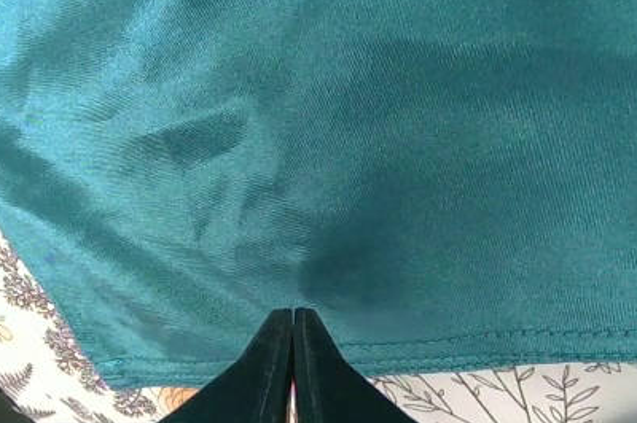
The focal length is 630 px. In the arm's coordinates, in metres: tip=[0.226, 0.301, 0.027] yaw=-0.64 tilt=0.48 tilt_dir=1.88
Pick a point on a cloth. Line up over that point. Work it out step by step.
Cloth: at (468, 104)
Going straight down, the gripper lands at: (313, 291)
Error right in the picture ~ 0.032 m
Error up in the picture ~ 0.055 m
Picture right, in the arm's axes = (cos(yaw), sin(yaw)) = (cos(-0.64), sin(-0.64)) = (0.802, -0.597)
Picture up, in the arm's axes = (-sin(yaw), cos(yaw)) = (0.597, 0.802)
Move = error right * picture right + error up * picture up = 0.032 * (0.802, -0.597) + 0.055 * (0.597, 0.802) = (0.058, 0.025) m
New position = tip + move = (0.226, 0.301) + (0.058, 0.025) = (0.284, 0.326) m
Length of the move = sqrt(0.058**2 + 0.025**2) = 0.063 m
Already lined up (within 0.02 m)? 0.063 >= 0.02, so no
